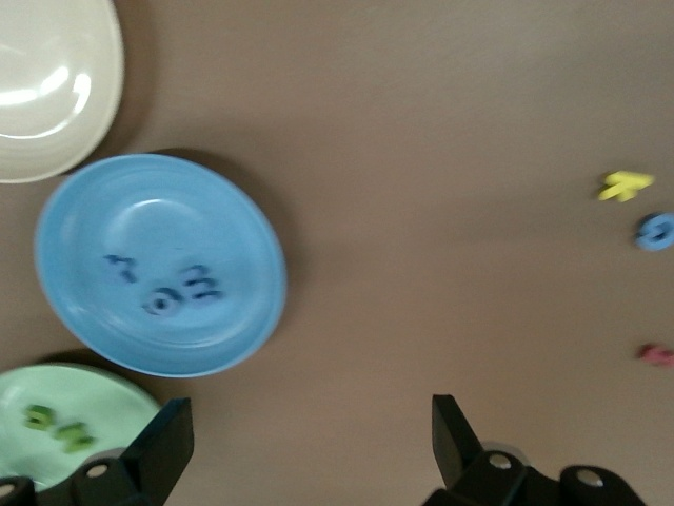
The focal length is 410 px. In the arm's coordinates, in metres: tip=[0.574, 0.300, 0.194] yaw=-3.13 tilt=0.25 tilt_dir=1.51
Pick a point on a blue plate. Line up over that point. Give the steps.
Blue plate: at (160, 260)
Spot straight below the gripper: (328, 241)
Error right in the picture: about -0.144 m
Error up in the picture: about -0.015 m
Picture right, in the arm's axes = (cos(yaw), sin(yaw)) = (cos(-3.13), sin(-3.13)) = (-1.000, -0.012)
Picture up, in the arm's axes = (-sin(yaw), cos(yaw)) = (0.012, -1.000)
Move = error right * picture right + error up * picture up = -0.144 * (-1.000, -0.012) + (-0.015) * (0.012, -1.000) = (0.144, 0.017) m
Target = tip + move = (0.574, 0.300) + (0.144, 0.017) = (0.718, 0.317) m
Length of the move = sqrt(0.144^2 + 0.017^2) = 0.145 m
Lined up to begin with (within 0.02 m)? 0.145 >= 0.02, so no
